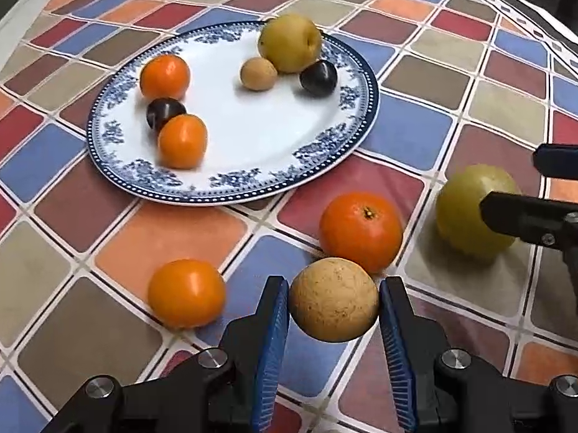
Is a finger opening of 1.4 cm too small for the tan round fruit seen at x=332, y=297? Yes or no?
yes
Taking the tan round fruit seen at x=332, y=297 as the starting point, is the blue-and-white plate seen at x=274, y=140 up or down in the frame?
up
Relative to where the tan round fruit seen at x=332, y=297 is, is the blue-and-white plate seen at x=274, y=140 farther from the lens or closer to it?
farther
